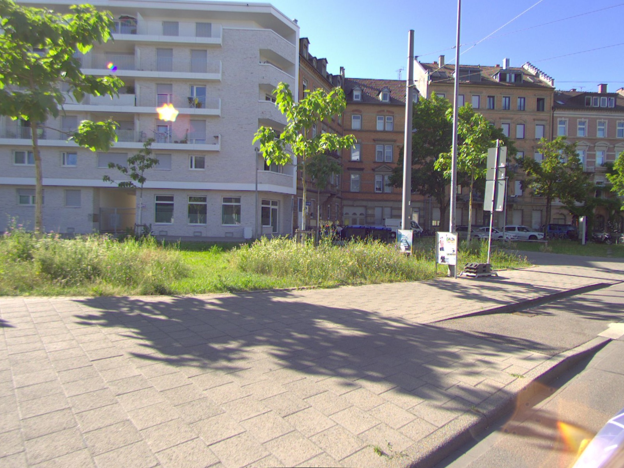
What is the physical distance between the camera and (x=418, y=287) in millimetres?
8762

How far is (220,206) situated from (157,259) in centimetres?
2335

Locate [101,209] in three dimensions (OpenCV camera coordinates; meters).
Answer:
(-18.05, -2.04, 33.13)

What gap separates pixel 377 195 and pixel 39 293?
43055 millimetres

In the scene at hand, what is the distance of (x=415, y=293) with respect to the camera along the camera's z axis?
802 cm

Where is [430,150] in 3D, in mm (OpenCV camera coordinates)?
(9225, -6254, 30131)

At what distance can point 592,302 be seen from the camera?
335 inches

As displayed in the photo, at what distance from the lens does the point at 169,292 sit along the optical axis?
694cm

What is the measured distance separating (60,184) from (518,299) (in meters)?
33.9

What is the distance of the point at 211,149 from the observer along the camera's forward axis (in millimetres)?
30786

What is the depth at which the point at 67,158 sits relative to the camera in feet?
103

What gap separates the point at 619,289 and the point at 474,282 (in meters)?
4.20

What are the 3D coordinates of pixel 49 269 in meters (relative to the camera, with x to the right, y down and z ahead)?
(-5.04, 0.66, 7.42)

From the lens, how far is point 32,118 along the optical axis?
7344mm

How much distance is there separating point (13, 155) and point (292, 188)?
22747mm

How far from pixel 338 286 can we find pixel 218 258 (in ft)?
20.1

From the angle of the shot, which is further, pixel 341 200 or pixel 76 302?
pixel 341 200

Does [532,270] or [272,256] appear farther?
[532,270]

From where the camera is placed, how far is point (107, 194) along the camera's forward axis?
112 feet

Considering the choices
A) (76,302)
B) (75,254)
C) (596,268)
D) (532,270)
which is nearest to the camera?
(76,302)

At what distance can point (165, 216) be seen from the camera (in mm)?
32237

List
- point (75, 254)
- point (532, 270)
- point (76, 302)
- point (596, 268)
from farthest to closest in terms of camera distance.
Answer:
point (596, 268)
point (532, 270)
point (75, 254)
point (76, 302)

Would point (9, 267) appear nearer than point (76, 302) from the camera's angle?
No
